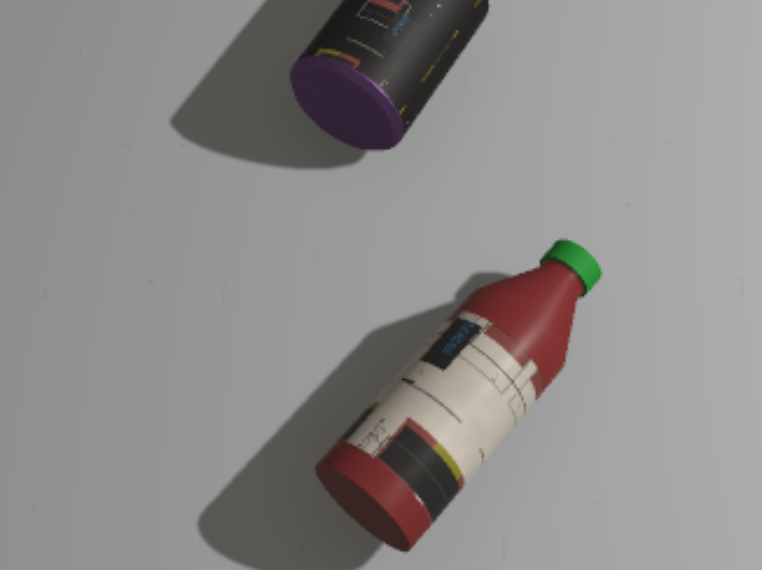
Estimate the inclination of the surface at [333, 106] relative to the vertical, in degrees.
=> Approximately 0°.
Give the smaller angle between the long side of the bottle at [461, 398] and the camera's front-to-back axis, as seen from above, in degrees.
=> Approximately 35°.
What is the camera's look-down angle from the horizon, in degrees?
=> Approximately 64°.
